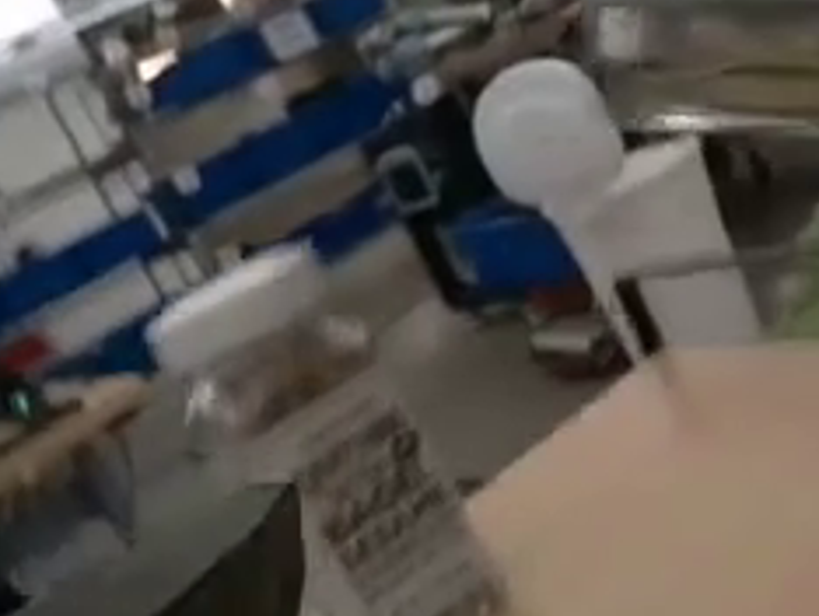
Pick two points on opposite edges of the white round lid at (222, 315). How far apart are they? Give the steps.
Real size ≈ 4.9 cm
Edge pixels: (152, 351), (321, 267)
Apparent size = √((321 - 152)² + (351 - 267)²) = 189 px
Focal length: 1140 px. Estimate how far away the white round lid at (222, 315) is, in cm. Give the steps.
Distance = focal length × real size / apparent size = 1140 × 4.9 / 189 = 29.6 cm
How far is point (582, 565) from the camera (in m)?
0.308
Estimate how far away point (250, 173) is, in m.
3.931
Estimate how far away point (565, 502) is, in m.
0.353
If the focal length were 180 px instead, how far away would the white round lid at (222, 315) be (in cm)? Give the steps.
Distance = focal length × real size / apparent size = 180 × 4.9 / 189 = 4.7 cm
